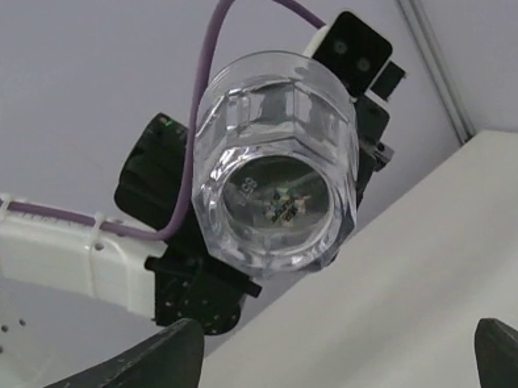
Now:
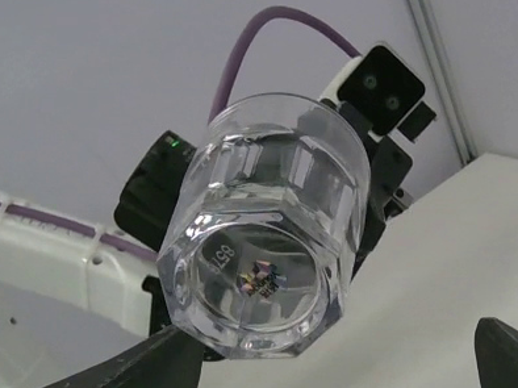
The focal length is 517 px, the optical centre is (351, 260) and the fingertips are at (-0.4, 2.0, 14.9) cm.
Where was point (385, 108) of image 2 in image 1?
[358, 70]
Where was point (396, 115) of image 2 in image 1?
[368, 75]
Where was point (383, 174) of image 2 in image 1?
[364, 127]
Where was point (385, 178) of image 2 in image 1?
[367, 130]
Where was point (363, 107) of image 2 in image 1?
[337, 70]
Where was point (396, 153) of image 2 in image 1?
[373, 109]
